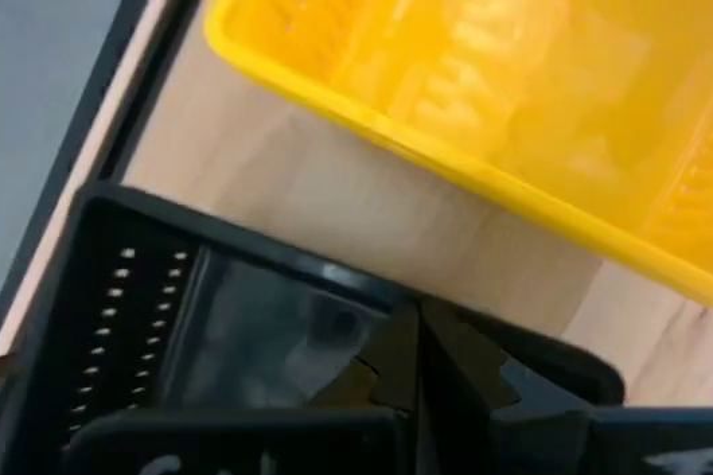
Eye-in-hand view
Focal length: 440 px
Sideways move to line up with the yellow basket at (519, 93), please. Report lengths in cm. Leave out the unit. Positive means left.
-5.8
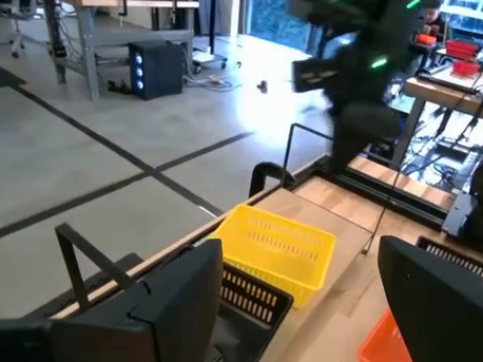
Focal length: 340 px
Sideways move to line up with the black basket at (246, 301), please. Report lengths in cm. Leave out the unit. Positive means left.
+3.9
